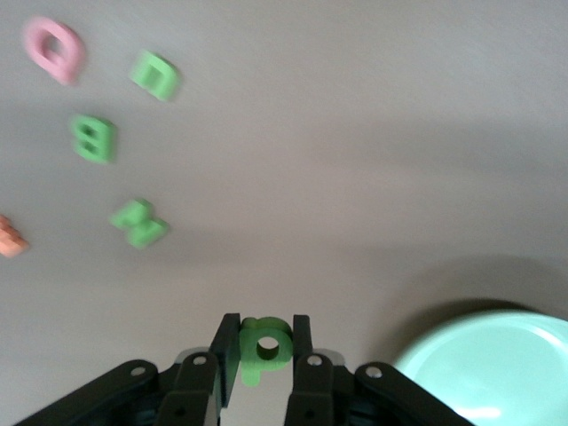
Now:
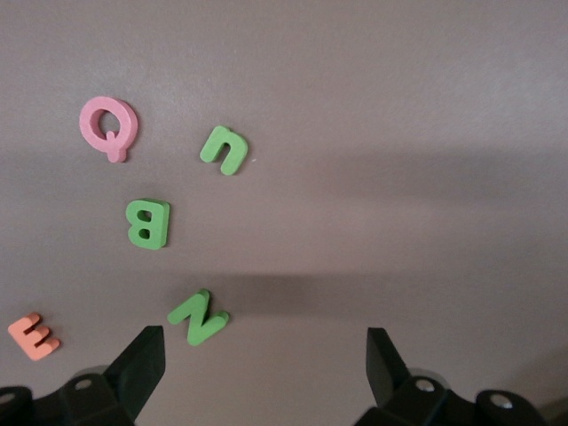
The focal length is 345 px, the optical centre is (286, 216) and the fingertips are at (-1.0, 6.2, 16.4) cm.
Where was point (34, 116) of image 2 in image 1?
out of view
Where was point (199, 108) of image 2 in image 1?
[132, 35]
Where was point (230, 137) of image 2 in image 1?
[159, 63]
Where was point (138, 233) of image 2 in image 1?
[85, 147]
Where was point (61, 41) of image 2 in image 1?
out of view
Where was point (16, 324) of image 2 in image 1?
out of view
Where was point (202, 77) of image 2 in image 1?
[134, 6]
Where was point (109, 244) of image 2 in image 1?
[59, 155]
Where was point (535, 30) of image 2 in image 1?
out of view
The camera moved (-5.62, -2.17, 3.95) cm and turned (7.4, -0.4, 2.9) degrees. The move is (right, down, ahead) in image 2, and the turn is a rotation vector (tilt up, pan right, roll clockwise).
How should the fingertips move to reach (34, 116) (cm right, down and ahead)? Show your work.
Same point in image 1: out of view, so can't triangulate
Depth ≈ 21.5 cm
Right of the camera ≈ -15.9 cm
Down from the camera ≈ -6.3 cm
Offset = (right, down, depth) - fingertips = (-15.9, -6.3, 21.5) - (-1.0, 6.2, 16.4) = (-14.9, -12.5, 5.1) cm
Between the fingers? no
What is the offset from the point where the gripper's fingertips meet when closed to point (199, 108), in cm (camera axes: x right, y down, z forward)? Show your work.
Same point in image 1: (132, 35)
Lens distortion: small
With the camera's turn undone = (132, 35) rotated by (-7.4, 0.4, -2.9) degrees = (136, 96)
Shift in x = 136 - 199 = -63 px
Pixels from centre = 136 - 286 = -150 px
Depth = (focal length × move right - pixels from centre × move ahead) / shift = (345 × (-5.62) - (-150) × 3.95) / (-63) = (-1938.9 - (-592.5)) / (-63) = -1346.4 / (-63) = 21.4 cm
Right of the camera = (x - centre x) × depth / focal length = (199 - 286) × 21.4 / 345 = -5.4 cm
Down from the camera = (y - centre y) × depth / focal length = (108 - 216) × 21.4 / 345 = -6.7 cm
Offset = (right, down, depth) - fingertips = (-5.4, -6.7, 21.4) - (-1.0, 6.2, 16.4) = (-4.4, -12.9, 5.0) cm
Between the fingers? no
